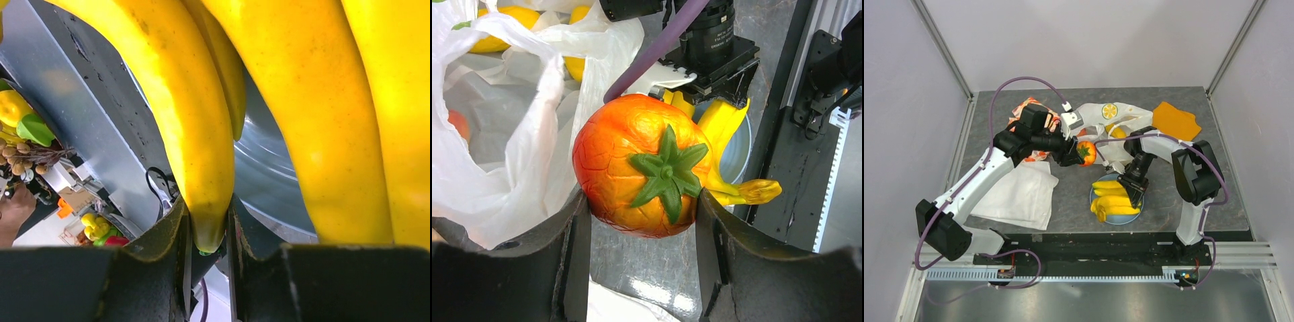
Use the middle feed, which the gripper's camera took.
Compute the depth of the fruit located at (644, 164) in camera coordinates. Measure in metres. That's 0.116 metres.
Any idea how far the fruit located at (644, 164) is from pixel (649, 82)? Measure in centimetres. ~16.3 centimetres
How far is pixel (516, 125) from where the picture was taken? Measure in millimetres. Maybe 361 millimetres.
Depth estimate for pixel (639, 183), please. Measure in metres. I'd estimate 0.120 metres.
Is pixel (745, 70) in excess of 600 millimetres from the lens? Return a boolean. False
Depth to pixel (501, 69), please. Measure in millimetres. It's roughly 358 millimetres from the lens.
